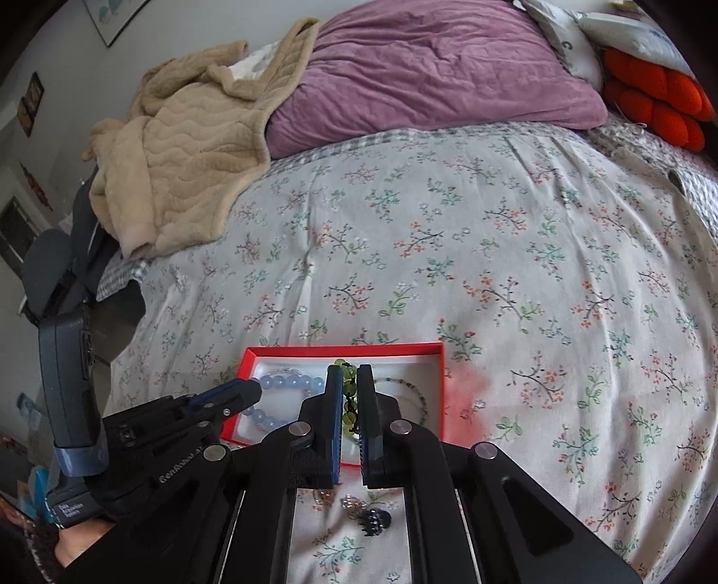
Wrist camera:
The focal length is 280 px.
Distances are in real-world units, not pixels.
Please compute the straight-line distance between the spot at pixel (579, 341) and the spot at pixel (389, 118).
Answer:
0.517 metres
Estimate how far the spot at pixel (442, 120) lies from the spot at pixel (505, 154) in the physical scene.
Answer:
0.193 metres
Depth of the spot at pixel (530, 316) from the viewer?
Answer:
0.222 metres
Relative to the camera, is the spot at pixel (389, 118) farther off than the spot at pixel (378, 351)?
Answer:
Yes
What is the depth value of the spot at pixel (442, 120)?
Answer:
0.436 metres
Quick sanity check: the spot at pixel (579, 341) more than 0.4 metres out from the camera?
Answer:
No
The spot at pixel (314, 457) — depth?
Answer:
0.069 metres
